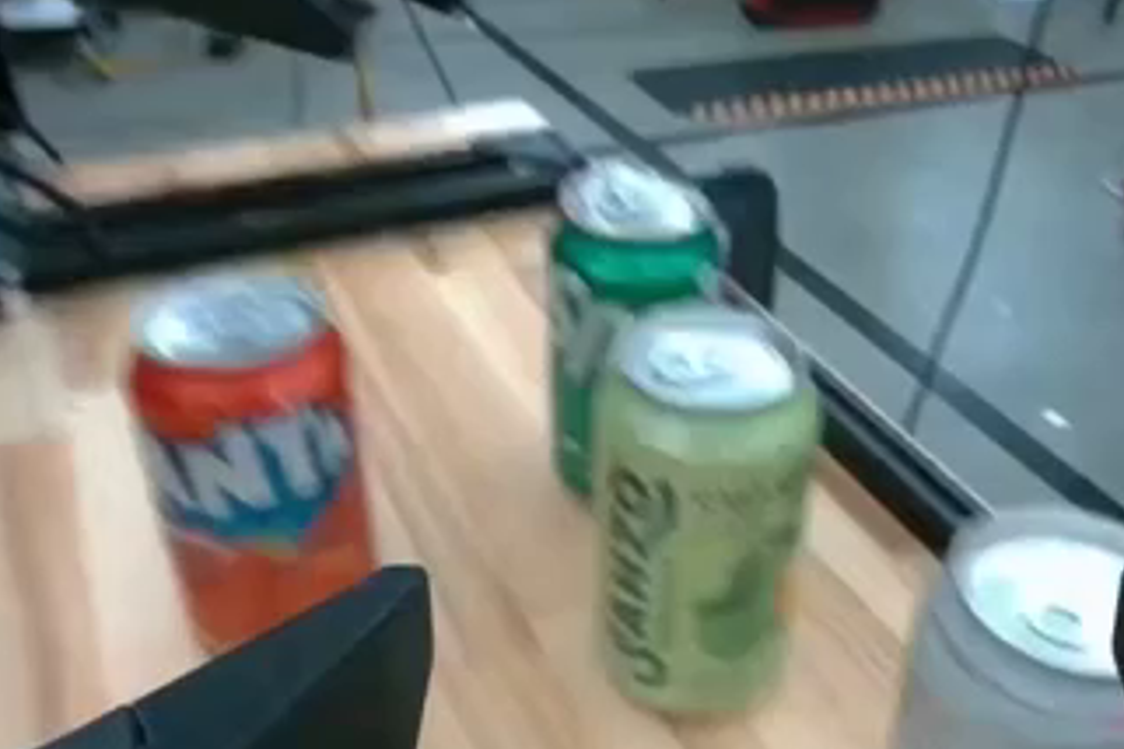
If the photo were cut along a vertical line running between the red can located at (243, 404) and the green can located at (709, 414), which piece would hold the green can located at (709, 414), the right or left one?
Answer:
right
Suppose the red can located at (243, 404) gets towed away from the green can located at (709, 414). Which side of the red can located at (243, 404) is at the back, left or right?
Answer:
right
